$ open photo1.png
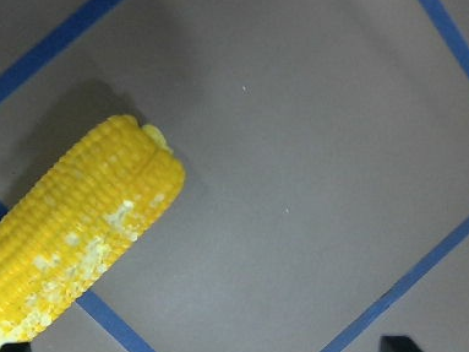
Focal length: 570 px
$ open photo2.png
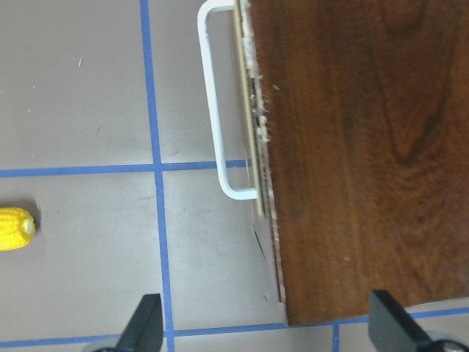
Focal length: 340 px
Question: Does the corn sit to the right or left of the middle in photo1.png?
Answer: left

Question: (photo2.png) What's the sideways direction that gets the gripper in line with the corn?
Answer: left

